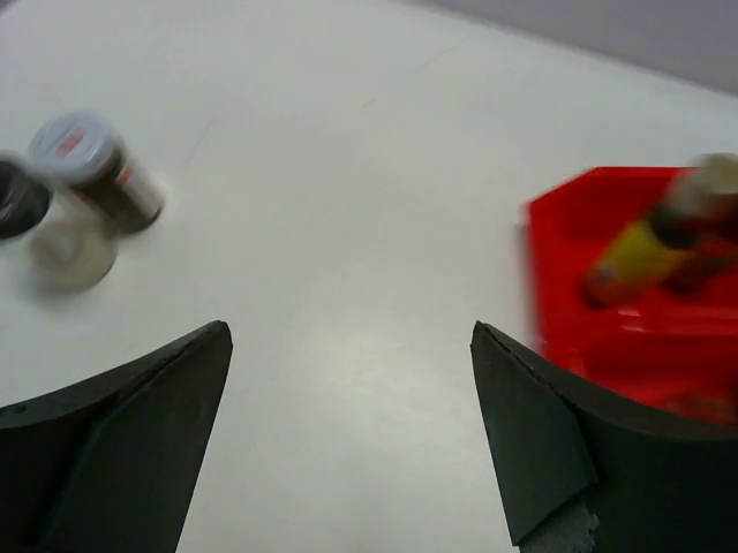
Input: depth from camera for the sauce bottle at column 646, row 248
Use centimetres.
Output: ~29.6 centimetres
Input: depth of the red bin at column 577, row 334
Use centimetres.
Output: ~31.2 centimetres
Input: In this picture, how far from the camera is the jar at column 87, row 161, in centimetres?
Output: ~33.5 centimetres
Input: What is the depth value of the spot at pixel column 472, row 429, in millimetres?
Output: ~331 millimetres
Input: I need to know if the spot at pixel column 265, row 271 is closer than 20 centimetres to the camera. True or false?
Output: False
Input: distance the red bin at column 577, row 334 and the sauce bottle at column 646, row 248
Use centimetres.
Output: ~7.2 centimetres
